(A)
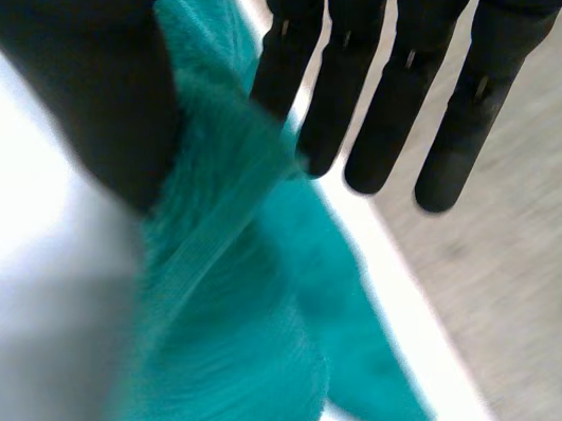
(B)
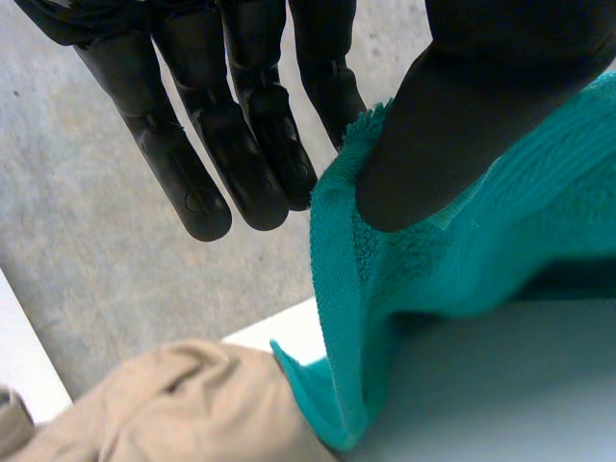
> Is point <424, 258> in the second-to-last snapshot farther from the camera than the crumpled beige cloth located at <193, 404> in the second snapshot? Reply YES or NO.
YES
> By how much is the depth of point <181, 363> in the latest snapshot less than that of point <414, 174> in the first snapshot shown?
25.7 centimetres
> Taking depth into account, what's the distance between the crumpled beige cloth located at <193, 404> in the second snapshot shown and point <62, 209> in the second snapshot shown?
43.7 centimetres
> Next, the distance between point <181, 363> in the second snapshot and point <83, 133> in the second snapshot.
41.7 centimetres
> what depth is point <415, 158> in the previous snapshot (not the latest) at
59.6 centimetres
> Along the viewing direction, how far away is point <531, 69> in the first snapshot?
52.0 centimetres
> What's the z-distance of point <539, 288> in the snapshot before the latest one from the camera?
49.4 centimetres
